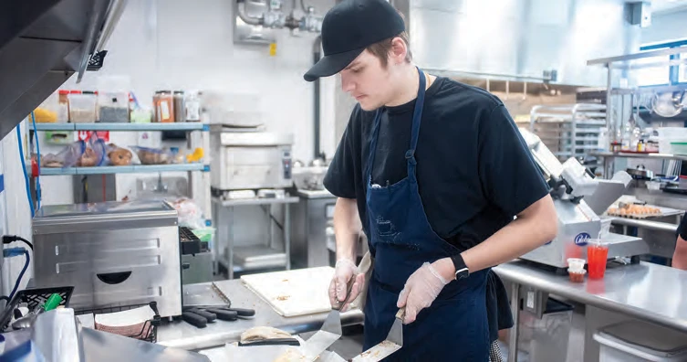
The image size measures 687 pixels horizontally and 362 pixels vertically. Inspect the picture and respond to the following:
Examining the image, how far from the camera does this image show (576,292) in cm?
214

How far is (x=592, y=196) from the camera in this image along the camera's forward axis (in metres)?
3.06

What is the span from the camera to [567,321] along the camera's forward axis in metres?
2.44

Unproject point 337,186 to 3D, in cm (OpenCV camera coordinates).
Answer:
(-2, 2, 179)

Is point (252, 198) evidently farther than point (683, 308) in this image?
Yes

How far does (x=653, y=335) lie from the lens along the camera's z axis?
7.15 feet

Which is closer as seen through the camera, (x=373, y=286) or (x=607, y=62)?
(x=373, y=286)

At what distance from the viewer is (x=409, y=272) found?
1504 mm

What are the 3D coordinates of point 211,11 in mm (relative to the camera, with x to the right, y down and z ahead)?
(-1446, -1850, 5680)

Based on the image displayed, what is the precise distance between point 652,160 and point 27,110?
555cm

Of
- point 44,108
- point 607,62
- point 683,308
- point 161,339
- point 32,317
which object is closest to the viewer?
point 32,317

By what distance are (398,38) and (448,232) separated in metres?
0.55

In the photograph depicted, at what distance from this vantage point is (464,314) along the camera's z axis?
1.47 metres

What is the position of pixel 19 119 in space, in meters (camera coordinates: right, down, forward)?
(-0.91, -0.17, 1.47)

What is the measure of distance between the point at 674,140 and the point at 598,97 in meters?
1.93

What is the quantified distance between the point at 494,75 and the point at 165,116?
3.29 m

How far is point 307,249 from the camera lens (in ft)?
18.6

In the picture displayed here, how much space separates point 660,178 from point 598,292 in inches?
129

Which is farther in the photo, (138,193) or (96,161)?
(138,193)

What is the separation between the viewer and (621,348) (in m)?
2.11

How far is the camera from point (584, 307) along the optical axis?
2383mm

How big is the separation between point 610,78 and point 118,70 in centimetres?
480

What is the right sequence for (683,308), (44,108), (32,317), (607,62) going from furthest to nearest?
(607,62) → (44,108) → (683,308) → (32,317)
